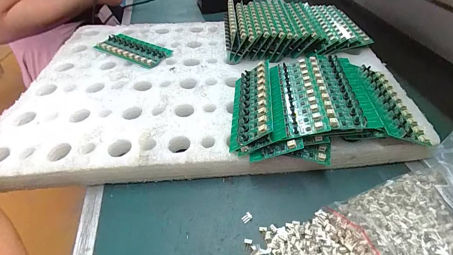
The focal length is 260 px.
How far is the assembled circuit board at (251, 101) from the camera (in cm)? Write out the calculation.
Edges: (248, 70), (248, 149)
Actual size ≈ 10.2 cm
Size in the image = 149 - 70 = 79 px
Depth = focal length × actual size / size in the image = 260 × 10.2 / 79 = 33.6 cm
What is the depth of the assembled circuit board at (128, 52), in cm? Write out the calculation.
Edges: (93, 46), (172, 51)
Actual size ≈ 14.3 cm
Size in the image = √((172 - 93)² + (51 - 46)²) = 79 px
Depth = focal length × actual size / size in the image = 260 × 14.3 / 79 = 47.1 cm
